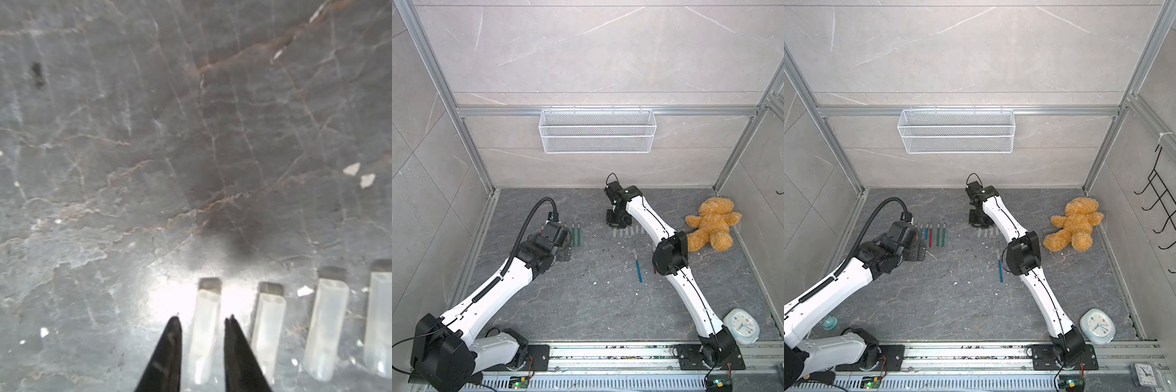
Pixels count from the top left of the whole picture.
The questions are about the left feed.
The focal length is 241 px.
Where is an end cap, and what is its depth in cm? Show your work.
Pixel: (206, 334)
Edges: (190, 334), (216, 338)
Size in the image = √((216 - 190)² + (338 - 334)²) = 26 px
Actual size ≈ 1.3 cm
Depth = focal length · actual size / size in the image = 241 · 1.3 / 26 = 12.1 cm
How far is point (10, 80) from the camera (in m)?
0.097
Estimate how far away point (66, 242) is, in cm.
11.4
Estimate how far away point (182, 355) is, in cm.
12.5
